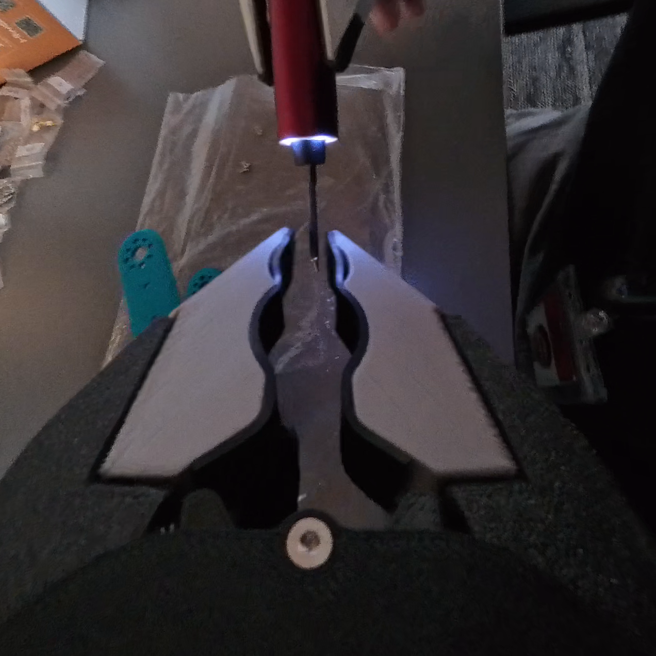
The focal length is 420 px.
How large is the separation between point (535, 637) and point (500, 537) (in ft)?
0.04

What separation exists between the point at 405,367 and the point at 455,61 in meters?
0.22

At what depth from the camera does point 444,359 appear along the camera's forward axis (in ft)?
0.28

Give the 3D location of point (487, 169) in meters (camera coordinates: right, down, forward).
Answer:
(0.082, -0.083, 0.206)

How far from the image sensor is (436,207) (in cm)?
21.0

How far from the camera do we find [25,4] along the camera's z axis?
0.29 m

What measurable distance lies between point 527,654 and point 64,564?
55 millimetres

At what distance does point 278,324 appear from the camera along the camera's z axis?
11.1 centimetres

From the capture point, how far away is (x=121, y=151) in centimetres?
29.0

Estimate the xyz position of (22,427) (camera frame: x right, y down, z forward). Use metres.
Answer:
(-0.185, 0.057, 0.257)

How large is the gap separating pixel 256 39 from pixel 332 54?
0.03 meters

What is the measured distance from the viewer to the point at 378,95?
23.3 centimetres

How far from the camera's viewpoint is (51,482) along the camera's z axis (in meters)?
0.06

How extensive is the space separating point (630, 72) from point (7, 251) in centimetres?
40.0

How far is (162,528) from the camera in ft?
0.20

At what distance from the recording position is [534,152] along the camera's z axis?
0.37m

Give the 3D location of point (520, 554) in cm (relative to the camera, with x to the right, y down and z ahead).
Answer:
(2.5, 2.8, 5.9)
